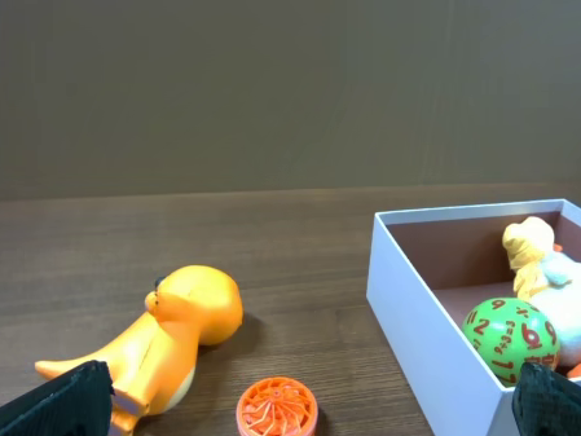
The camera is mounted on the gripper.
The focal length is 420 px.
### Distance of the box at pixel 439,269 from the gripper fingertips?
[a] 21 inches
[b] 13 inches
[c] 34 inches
[b]

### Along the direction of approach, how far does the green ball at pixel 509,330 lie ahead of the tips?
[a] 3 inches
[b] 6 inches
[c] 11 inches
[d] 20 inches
[b]

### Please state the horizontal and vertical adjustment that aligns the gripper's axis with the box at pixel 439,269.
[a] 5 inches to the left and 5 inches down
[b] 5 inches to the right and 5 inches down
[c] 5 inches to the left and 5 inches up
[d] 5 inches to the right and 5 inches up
[b]

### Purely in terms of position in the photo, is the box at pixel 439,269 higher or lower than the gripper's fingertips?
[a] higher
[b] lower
[a]

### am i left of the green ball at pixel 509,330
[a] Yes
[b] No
[a]

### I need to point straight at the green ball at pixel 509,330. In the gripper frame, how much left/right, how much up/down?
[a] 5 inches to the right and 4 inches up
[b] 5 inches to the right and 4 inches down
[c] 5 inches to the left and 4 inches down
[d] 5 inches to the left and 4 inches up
[b]

